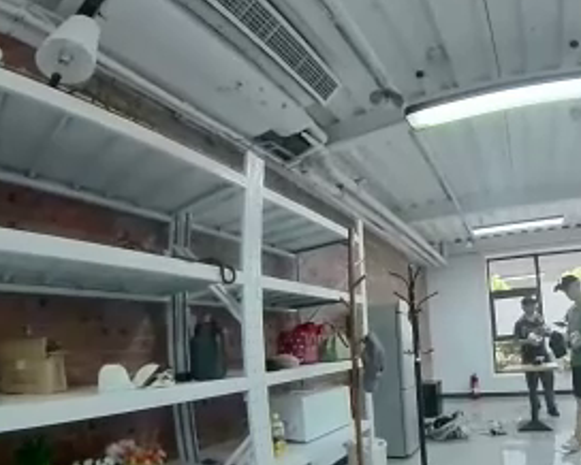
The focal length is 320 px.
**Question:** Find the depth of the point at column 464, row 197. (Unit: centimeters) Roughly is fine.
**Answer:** About 369 centimeters from the camera.

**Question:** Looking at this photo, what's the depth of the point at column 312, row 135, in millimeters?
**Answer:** Its depth is about 2444 millimeters.

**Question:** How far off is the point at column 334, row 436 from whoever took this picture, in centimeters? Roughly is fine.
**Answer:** Roughly 157 centimeters.

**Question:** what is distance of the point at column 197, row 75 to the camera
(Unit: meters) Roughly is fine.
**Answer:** The depth is 1.85 meters.

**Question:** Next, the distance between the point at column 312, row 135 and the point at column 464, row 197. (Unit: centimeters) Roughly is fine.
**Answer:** I'd say 229 centimeters.

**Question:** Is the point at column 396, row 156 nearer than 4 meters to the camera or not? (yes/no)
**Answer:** Yes

